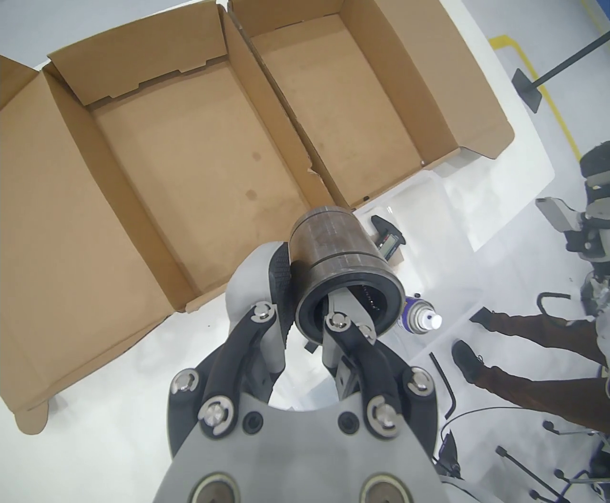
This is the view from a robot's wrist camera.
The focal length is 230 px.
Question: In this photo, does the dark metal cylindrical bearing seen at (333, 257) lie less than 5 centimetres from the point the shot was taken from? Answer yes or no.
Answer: no

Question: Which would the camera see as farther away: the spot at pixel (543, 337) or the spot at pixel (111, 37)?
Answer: the spot at pixel (543, 337)

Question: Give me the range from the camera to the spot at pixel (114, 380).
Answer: 27.8 centimetres

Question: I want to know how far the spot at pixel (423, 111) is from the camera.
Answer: 34.8 centimetres

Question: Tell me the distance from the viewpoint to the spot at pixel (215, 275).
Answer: 30.9 centimetres

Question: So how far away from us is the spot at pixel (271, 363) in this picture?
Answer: 9.7 centimetres

